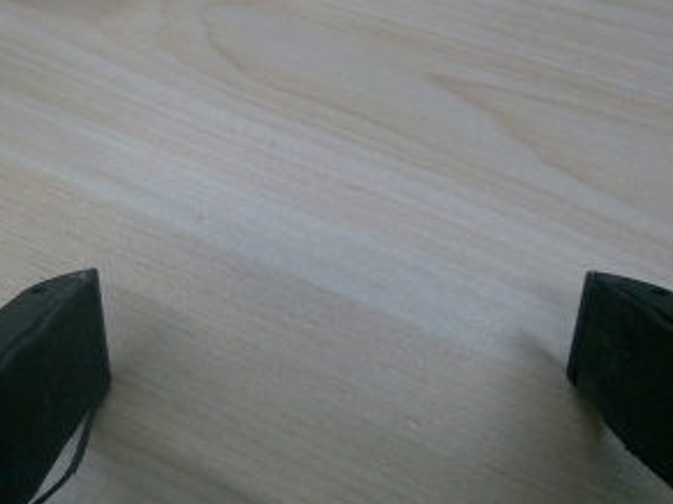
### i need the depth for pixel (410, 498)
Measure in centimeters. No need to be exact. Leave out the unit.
9

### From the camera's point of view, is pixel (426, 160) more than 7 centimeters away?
yes

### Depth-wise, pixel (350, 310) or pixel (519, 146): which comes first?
pixel (350, 310)

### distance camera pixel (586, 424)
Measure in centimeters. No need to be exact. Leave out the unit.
10

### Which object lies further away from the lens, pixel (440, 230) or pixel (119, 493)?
pixel (440, 230)

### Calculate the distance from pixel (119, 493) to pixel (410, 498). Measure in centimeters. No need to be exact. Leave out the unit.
5

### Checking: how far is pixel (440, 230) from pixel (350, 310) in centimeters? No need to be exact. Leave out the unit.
3

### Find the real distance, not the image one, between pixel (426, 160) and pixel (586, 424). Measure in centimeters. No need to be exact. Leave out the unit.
7

